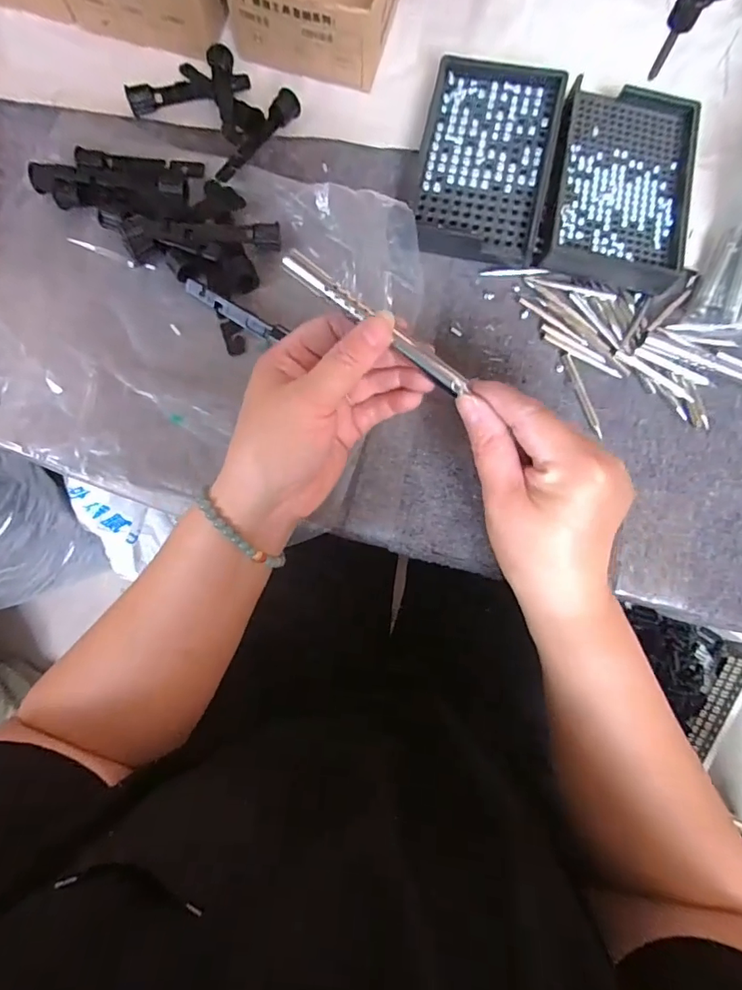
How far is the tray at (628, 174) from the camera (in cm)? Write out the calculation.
Edges: (639, 88), (607, 287)
Physical span ≈ 13.7 cm
Span in the image = √((639 - 607)² + (287 - 88)²) = 202 px
Focal length ≈ 500 px
Distance from the camera = focal length · physical span / span in the image = 500 · 13.7 / 202 = 33.9 cm
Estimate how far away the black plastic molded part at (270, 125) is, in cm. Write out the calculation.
Edges: (294, 92), (224, 183)
Physical span ≈ 8.0 cm
Span in the image = √((294 - 224)² + (183 - 92)²) = 115 px
Distance from the camera = focal length · physical span / span in the image = 500 · 8.0 / 115 = 34.8 cm
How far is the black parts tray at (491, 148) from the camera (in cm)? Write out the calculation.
Edges: (504, 62), (467, 259)
Physical span ≈ 13.9 cm
Span in the image = √((504 - 467)² + (259 - 62)²) = 200 px
Distance from the camera = focal length · physical span / span in the image = 500 · 13.9 / 200 = 34.8 cm
